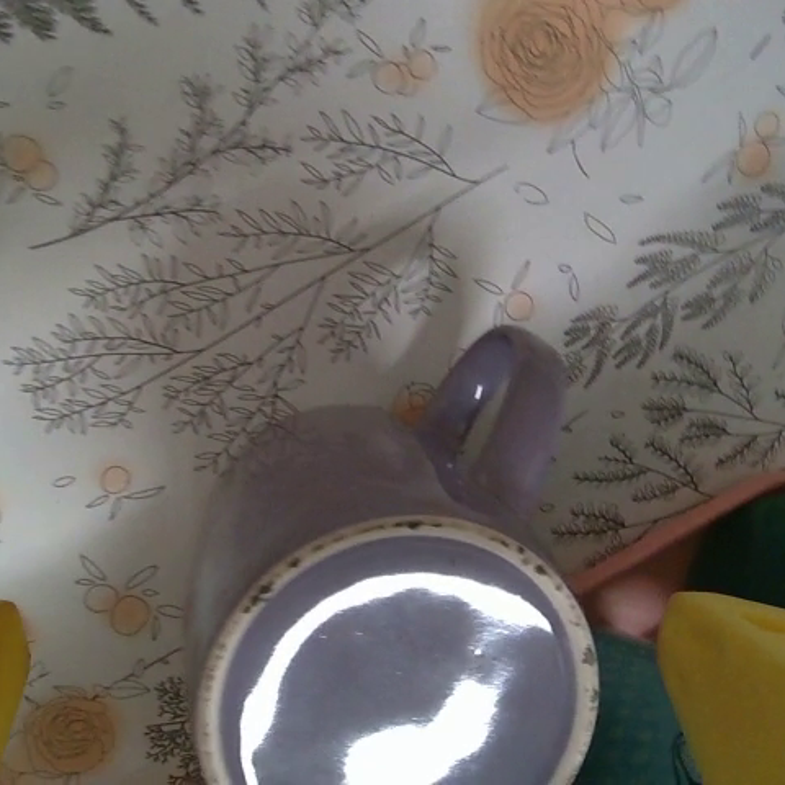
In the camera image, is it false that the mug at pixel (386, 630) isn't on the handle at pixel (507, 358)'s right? no
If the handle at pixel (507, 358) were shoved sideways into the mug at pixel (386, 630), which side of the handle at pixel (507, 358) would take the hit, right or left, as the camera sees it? left
